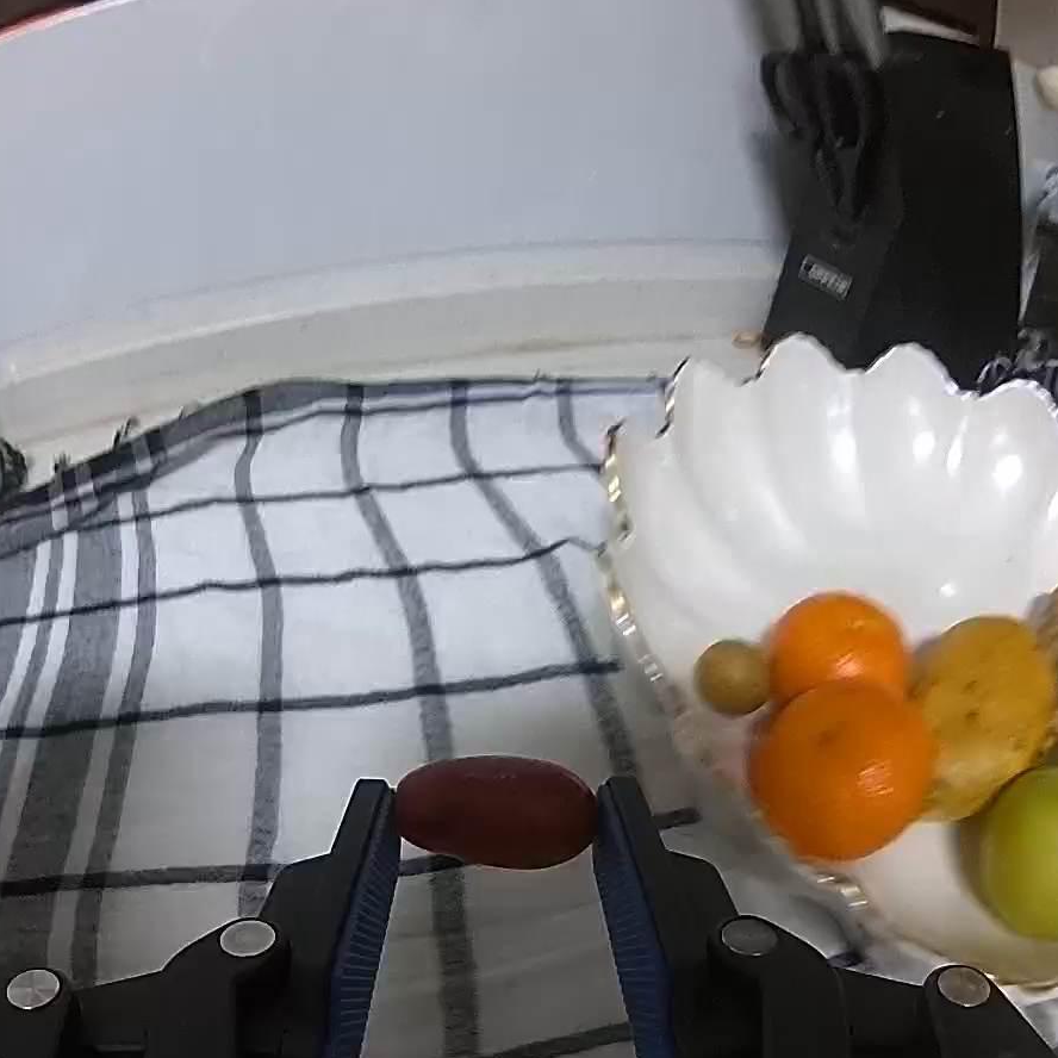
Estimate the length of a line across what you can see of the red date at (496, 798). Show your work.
Real size ≈ 1.9 cm
Edge pixels: (490, 865), (501, 756)
Size in the image = √((501 − 490)² + (865 − 756)²) = 110 px
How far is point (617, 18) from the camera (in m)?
0.307
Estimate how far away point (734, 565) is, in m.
0.259
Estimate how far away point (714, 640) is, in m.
0.232
